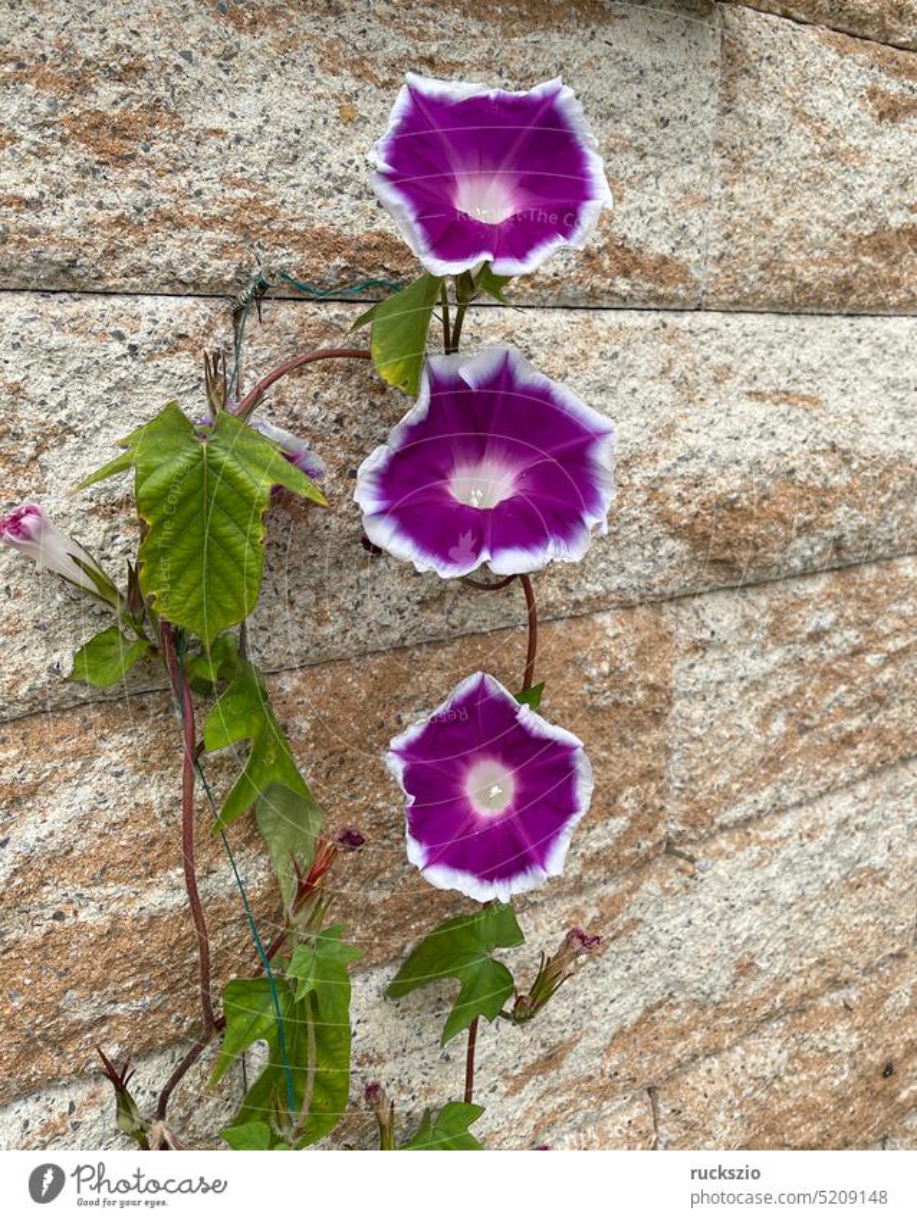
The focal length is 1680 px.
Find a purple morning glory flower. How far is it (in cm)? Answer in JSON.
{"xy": [487, 469], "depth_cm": 62.2}
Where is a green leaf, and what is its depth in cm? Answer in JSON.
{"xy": [206, 515], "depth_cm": 56.0}
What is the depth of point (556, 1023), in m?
0.76
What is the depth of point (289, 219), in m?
0.61
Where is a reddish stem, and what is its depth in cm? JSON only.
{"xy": [189, 821], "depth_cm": 60.3}
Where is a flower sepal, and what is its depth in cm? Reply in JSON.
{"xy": [554, 974], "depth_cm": 69.5}
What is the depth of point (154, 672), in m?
0.61
